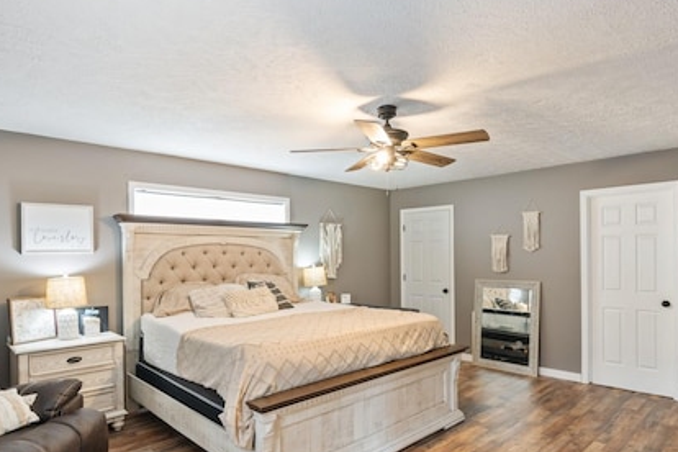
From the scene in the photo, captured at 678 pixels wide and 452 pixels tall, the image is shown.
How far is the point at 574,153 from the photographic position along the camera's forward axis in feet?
14.9

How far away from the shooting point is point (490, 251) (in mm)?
5631

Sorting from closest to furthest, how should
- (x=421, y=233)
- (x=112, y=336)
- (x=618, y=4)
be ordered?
(x=618, y=4) → (x=112, y=336) → (x=421, y=233)

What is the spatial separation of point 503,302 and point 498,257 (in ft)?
1.83

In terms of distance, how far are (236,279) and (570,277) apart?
3.74 m

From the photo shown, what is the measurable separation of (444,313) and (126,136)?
4.47m

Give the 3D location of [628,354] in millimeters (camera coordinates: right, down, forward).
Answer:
(3027, 1376, 4570)

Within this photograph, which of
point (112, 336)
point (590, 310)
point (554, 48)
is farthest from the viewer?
point (590, 310)

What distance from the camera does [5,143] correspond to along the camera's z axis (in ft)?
11.0

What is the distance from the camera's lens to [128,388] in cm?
368

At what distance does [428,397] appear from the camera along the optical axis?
333 cm

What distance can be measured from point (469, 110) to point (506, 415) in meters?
2.63

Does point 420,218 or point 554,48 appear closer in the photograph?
point 554,48

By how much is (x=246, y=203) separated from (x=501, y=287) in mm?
3317

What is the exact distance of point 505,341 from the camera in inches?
211

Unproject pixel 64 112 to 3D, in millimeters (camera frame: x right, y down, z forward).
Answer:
(-1919, -778, 3009)

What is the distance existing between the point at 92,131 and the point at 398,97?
2.43m

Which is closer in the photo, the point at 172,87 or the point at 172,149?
the point at 172,87

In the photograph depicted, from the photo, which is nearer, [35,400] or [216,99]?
[35,400]

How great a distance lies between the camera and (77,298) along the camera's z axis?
329 cm

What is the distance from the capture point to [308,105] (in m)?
3.02

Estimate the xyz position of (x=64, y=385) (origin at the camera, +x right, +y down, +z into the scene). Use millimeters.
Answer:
(-1587, 924, 2317)

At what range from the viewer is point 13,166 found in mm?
3382
